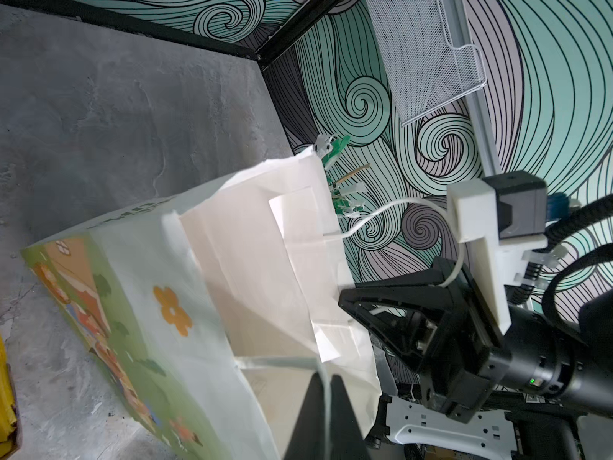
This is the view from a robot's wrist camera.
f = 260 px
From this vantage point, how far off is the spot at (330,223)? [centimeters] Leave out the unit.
20.1

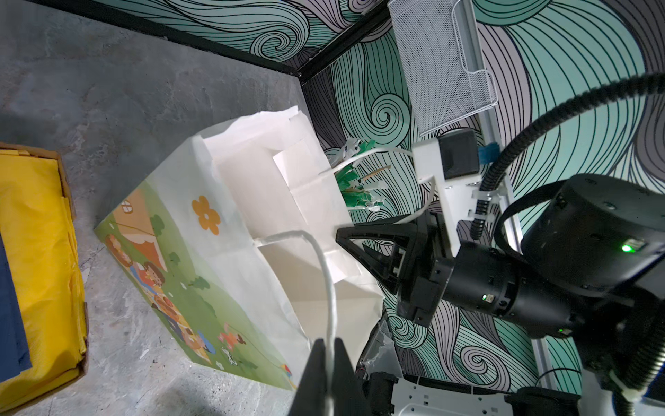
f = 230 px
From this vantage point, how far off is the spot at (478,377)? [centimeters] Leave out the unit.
70.4

